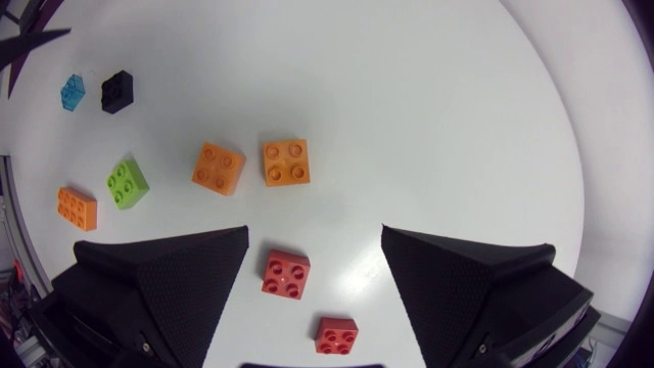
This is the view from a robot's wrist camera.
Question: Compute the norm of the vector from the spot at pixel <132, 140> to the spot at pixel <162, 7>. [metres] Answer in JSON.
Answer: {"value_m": 0.156}

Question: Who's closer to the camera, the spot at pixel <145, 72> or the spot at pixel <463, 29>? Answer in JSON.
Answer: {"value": "spot at pixel <145, 72>"}

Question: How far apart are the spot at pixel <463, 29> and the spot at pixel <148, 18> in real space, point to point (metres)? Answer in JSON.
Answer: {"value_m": 0.374}

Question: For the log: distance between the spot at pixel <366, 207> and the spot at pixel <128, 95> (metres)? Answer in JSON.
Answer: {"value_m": 0.243}

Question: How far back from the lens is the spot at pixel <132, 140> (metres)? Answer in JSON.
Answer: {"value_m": 0.165}

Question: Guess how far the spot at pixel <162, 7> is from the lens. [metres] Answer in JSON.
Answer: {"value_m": 0.167}

